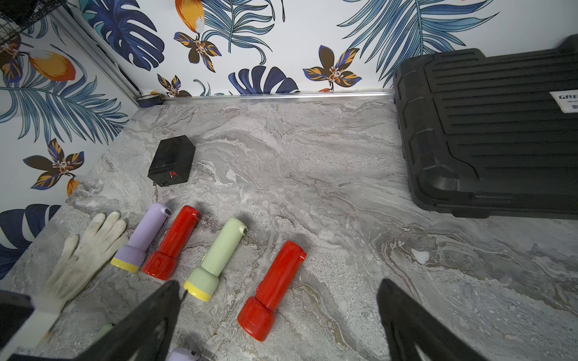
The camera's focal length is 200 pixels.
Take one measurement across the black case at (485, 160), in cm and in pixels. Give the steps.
True size ≈ 25.0 cm
Opposite edges: (485, 57), (485, 217)
Size in the image = 217 - 57 = 160 px
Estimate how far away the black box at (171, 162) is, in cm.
43.9
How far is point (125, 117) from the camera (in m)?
0.717
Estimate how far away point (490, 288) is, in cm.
24.7
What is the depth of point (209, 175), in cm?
45.9
